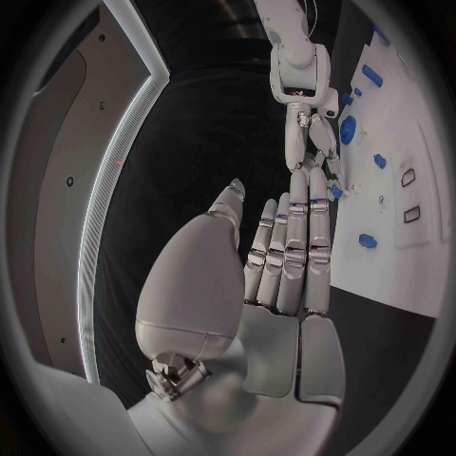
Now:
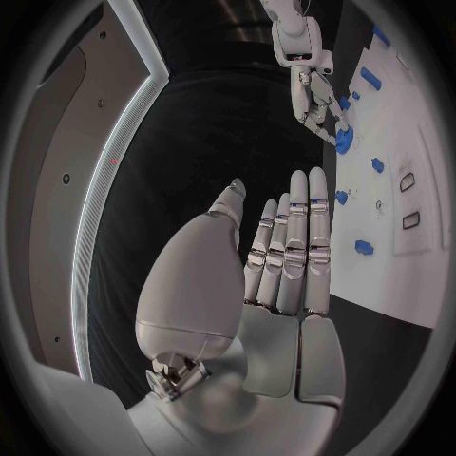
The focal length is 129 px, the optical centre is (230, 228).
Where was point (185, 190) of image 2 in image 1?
[189, 188]
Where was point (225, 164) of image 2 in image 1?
[228, 162]
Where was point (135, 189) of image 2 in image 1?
[138, 189]
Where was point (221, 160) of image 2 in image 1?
[224, 157]
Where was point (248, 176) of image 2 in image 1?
[251, 174]
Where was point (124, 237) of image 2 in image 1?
[129, 236]
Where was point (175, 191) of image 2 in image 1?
[179, 190]
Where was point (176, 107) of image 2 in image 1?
[178, 107]
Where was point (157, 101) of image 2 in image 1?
[158, 101]
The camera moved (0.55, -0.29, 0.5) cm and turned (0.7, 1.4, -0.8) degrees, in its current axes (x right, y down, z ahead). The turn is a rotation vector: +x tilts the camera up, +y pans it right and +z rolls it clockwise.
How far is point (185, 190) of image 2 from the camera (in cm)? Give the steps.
In image 1: (189, 188)
Lens distortion: too large to triangulate
Depth by eye ≈ 72.7 cm
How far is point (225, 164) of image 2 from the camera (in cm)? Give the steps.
In image 1: (228, 162)
Lens distortion: too large to triangulate
Depth by eye ≈ 71.4 cm
